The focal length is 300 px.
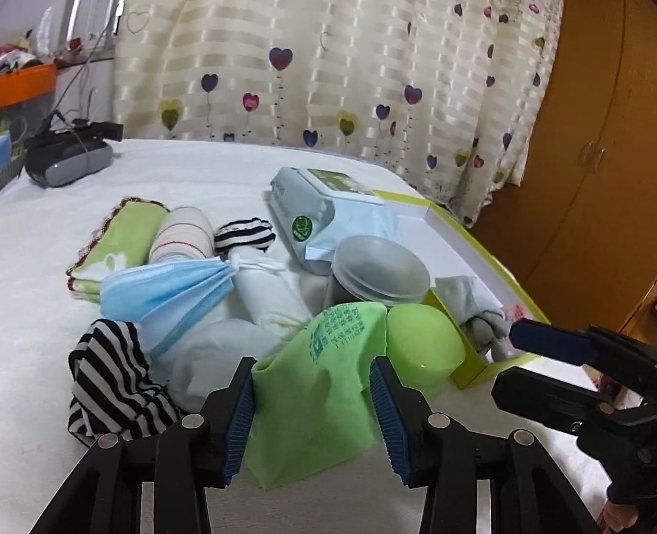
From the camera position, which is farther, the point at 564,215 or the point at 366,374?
the point at 564,215

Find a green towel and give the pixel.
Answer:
(122,248)

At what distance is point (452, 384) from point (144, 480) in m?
0.212

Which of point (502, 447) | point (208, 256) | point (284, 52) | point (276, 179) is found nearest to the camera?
point (502, 447)

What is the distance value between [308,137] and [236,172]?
36.5cm

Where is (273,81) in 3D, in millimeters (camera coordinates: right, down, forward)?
(-132, -478, 643)

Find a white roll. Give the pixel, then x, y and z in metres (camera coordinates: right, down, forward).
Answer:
(270,302), at (-0.032, 0.019, 0.162)

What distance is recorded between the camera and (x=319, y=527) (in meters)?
0.105

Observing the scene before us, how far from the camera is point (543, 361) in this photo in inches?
10.03

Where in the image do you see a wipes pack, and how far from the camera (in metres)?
(328, 210), 0.241 metres

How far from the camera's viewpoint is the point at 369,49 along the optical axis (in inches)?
24.74

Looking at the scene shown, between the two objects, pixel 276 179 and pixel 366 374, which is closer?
pixel 366 374

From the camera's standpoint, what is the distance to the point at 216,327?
0.469ft

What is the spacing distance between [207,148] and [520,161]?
3.455 ft

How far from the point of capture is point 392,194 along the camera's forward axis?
0.406 meters

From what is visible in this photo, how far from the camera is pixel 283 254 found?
0.911ft

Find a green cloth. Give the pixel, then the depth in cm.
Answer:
(314,393), 13.5 cm

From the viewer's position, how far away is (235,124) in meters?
0.647

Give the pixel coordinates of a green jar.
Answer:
(424,345)

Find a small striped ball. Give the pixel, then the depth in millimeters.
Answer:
(244, 237), 226 millimeters

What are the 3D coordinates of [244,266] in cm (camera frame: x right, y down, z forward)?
(-5.4, -0.1, 18.5)

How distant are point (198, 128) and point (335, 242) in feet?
1.843

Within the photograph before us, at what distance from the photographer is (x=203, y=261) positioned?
171 millimetres
